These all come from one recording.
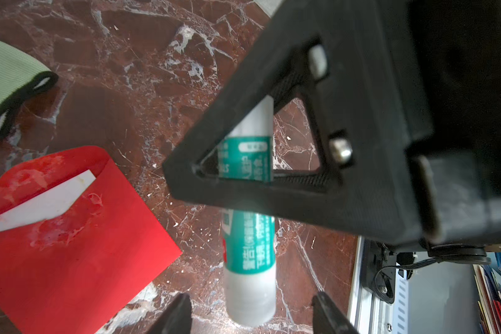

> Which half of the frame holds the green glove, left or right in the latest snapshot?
Left.
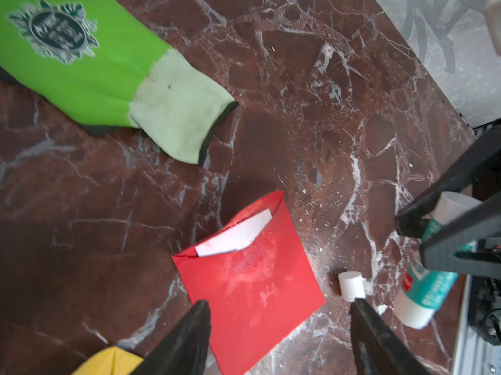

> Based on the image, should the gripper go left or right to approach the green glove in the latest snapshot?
Left.
